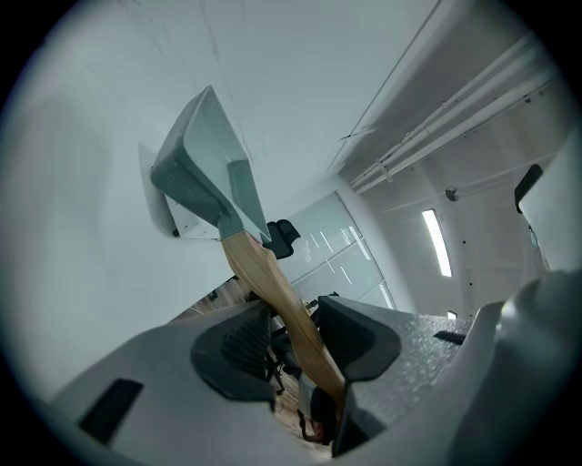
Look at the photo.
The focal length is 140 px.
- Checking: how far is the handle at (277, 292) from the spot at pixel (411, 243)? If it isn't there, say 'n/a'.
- Around 4.00 meters
